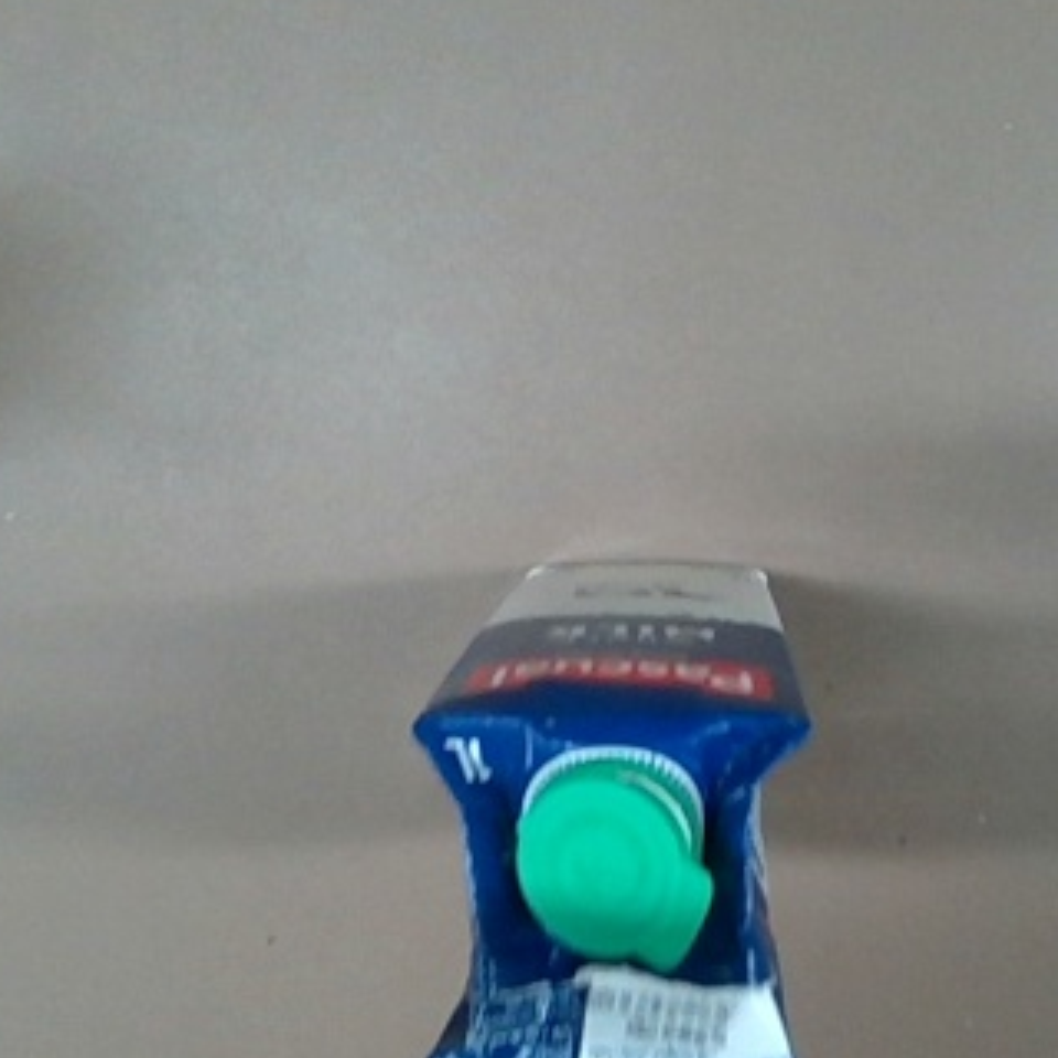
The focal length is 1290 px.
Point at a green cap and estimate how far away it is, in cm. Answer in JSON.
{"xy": [613, 814], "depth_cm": 21.0}
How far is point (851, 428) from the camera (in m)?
0.391
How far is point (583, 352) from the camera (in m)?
0.387
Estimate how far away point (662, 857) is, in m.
0.208
